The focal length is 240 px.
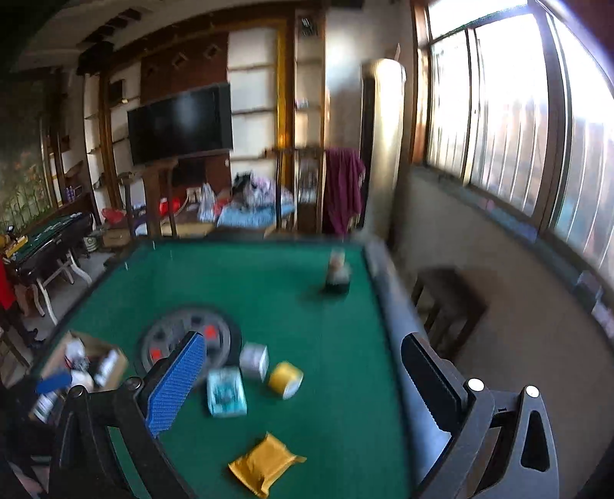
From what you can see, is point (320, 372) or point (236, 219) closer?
point (320, 372)

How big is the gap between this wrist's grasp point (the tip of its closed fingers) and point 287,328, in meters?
0.33

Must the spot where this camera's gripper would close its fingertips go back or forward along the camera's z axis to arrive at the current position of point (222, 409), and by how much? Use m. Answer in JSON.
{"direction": "forward", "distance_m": 0.150}

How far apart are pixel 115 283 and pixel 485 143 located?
190.5 centimetres

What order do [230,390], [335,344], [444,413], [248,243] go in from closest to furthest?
[444,413]
[230,390]
[335,344]
[248,243]

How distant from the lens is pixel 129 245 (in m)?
0.73

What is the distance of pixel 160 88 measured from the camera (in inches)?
62.02

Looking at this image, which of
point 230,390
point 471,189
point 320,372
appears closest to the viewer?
point 230,390

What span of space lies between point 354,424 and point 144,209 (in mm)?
2874

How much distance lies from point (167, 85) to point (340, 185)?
2154 mm

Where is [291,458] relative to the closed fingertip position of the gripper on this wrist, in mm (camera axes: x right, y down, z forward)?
(-15, 199, 88)

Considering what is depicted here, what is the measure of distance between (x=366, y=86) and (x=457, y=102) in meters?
0.71

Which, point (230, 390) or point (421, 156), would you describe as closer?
point (230, 390)

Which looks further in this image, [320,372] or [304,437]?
[320,372]

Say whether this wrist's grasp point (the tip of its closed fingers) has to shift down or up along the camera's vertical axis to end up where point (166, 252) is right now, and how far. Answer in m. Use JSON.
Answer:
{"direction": "up", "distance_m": 0.077}

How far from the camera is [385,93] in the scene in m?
1.36

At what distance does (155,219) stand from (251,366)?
1.20 meters

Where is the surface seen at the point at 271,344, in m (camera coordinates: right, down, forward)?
(-0.058, 0.145, 0.411)

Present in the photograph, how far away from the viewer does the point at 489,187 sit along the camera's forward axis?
39.57 inches

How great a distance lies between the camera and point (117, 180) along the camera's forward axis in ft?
6.95

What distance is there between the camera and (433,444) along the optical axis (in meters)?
0.22

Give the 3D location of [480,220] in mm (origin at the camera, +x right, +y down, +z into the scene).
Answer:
(891, -226, 929)

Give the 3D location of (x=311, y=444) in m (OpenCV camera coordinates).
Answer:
(0.011, 0.245, 0.255)

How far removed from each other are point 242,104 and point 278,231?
142.2 centimetres

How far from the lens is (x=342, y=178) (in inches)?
45.87

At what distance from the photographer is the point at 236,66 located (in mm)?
1577

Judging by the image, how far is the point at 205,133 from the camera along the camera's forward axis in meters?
1.84
